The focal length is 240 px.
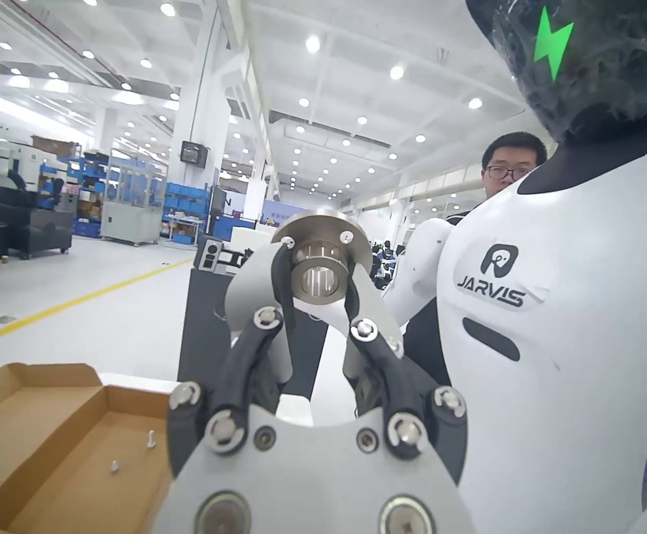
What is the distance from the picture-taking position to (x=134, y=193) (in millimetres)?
4934

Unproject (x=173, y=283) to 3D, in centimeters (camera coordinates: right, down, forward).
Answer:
(-207.6, 19.8, 348.2)

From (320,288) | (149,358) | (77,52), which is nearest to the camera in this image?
(320,288)

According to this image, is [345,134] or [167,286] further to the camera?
[345,134]

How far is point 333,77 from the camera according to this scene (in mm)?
4309

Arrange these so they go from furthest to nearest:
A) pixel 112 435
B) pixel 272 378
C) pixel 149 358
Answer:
pixel 149 358 > pixel 112 435 > pixel 272 378

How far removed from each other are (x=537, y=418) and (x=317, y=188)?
285.74 inches

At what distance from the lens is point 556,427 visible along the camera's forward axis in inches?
6.63

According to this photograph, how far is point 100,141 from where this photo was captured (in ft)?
17.74

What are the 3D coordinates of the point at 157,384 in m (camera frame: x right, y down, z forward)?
(-0.428, 0.309, 0.636)

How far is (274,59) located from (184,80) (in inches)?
81.51

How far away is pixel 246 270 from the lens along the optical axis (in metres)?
0.10

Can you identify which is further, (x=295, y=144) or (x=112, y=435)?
(x=295, y=144)

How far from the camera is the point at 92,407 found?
47.0 centimetres

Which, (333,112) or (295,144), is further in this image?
(295,144)

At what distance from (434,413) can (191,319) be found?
1.34 meters

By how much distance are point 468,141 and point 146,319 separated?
6.52 metres

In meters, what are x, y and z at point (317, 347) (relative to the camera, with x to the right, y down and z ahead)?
(0.011, 0.422, 1.330)

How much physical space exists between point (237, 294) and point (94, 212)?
265.72 inches

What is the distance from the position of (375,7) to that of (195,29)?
9.986 ft

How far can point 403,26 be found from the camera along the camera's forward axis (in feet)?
9.43

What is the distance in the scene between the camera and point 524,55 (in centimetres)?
20.9

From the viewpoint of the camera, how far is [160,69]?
4.69 m
